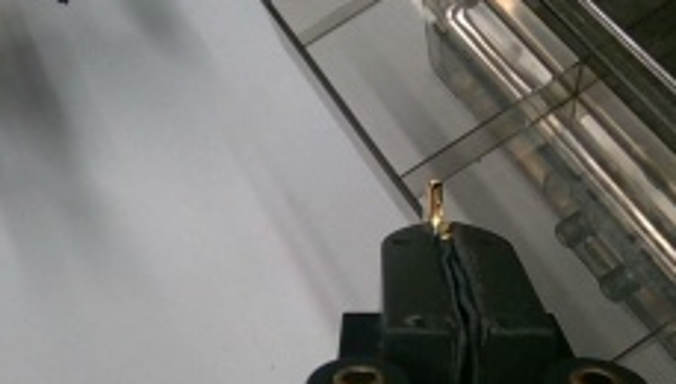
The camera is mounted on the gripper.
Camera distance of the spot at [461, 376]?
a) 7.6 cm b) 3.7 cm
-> a) 7.6 cm
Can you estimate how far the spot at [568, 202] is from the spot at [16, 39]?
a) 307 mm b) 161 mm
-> a) 307 mm
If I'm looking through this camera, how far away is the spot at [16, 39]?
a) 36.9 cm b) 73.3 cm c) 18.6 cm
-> a) 36.9 cm
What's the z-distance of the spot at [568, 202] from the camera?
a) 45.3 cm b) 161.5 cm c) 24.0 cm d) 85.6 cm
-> c) 24.0 cm
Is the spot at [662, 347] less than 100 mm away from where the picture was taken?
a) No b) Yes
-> a) No
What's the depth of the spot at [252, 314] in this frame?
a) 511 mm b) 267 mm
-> b) 267 mm
